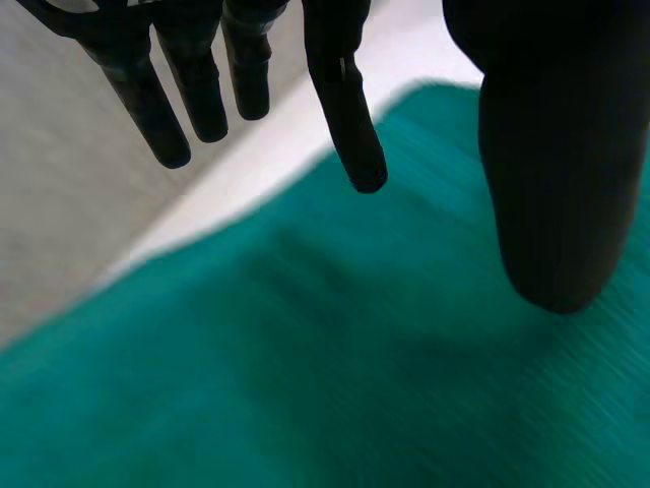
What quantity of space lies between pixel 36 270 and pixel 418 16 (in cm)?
63.1

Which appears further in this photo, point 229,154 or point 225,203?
point 229,154

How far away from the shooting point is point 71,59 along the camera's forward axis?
0.503 m

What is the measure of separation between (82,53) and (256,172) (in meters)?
0.281

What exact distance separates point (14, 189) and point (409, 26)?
564 mm

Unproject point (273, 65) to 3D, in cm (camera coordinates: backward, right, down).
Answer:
(-68.6, -9.0, -31.4)

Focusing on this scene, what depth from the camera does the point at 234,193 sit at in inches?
18.65

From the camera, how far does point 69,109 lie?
506 mm

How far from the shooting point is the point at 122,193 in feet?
1.820

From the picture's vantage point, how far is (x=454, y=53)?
0.397 metres

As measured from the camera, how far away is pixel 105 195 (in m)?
0.541

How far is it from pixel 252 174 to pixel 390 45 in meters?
0.273

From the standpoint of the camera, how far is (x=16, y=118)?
474mm

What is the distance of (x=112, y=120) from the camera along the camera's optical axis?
538 mm

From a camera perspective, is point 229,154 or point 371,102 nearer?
point 371,102

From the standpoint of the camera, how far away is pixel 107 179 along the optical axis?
1.776 feet

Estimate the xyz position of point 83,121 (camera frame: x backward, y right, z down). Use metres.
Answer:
(-0.517, -0.317, -0.165)

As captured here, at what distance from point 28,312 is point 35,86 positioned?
280 millimetres

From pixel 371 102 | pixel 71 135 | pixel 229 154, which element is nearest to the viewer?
pixel 371 102

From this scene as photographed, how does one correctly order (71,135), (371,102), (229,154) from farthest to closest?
(229,154) → (71,135) → (371,102)

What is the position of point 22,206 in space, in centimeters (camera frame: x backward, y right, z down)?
(-48.6, -37.3, -5.0)

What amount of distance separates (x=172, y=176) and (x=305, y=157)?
0.272 m
